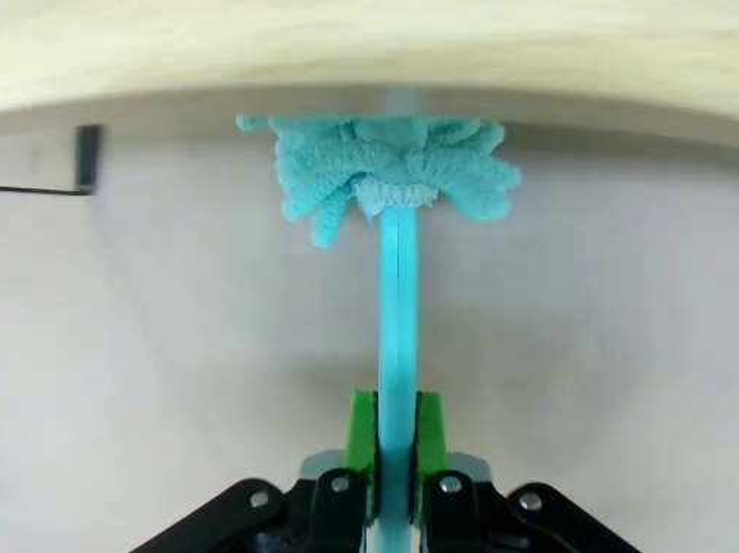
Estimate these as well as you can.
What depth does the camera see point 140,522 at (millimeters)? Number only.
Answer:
243
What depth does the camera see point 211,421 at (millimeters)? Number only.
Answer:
230
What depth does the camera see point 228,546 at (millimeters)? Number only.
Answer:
90
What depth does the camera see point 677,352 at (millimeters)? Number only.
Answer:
205
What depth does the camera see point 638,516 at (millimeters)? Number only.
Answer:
215
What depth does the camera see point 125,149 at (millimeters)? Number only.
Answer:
219
